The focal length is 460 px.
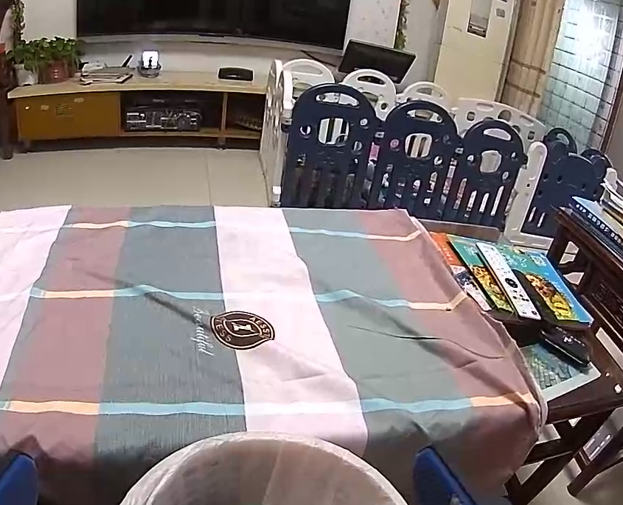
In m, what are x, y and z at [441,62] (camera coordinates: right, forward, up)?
(0.855, 2.622, 1.212)

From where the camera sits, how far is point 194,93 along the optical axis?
7.892 ft

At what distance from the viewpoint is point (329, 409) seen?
0.476 metres

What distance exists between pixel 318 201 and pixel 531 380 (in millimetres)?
1448

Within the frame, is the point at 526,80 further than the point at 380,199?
Yes

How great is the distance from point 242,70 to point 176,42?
17.83 inches

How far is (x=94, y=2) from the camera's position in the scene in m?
2.243

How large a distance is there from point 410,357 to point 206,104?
2.236 metres

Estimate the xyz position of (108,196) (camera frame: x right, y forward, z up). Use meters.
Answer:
(-0.896, 1.893, 0.276)

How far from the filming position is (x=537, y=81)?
2.619 metres

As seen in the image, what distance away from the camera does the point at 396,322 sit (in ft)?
2.099

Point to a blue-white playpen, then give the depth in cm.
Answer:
[419, 154], 192.2 cm

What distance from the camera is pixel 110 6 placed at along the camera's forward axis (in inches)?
89.95

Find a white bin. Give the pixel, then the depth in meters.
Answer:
(331, 478), 0.416 meters

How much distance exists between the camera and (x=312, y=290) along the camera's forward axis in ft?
2.194

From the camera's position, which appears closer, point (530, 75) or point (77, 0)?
point (77, 0)

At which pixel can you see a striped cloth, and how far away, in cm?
(161, 316), 55.5 cm

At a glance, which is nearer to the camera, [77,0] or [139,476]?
[139,476]

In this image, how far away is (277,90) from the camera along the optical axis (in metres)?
1.957

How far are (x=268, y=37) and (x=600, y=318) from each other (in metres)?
2.445
